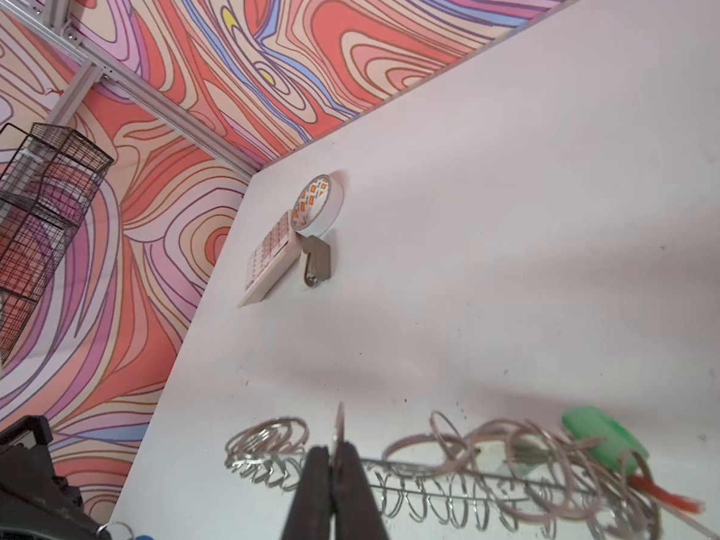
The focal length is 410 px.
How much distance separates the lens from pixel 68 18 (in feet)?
2.197

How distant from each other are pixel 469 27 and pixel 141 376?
79.0cm

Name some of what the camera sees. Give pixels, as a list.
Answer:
- green-tagged key (606, 430)
- red-tagged key (662, 494)

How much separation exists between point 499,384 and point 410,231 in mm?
184

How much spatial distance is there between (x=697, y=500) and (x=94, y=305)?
832 millimetres

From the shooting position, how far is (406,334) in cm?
38.5

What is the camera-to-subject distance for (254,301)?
60.7cm

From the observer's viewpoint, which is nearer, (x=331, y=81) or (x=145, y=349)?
(x=331, y=81)

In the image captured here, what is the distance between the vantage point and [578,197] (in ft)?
1.048

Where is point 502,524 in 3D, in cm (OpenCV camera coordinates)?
(8.6, 14.4, 26.9)

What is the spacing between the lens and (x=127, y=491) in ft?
2.235

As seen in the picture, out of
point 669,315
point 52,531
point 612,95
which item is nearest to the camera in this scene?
point 52,531

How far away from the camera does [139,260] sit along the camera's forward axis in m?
0.780

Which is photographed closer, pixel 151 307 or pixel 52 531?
pixel 52 531

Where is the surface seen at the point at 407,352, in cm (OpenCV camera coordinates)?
(4.1, 6.8, 37.5)

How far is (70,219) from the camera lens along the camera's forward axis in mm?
675

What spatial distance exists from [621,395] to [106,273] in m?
0.803

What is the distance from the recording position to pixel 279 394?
488 millimetres
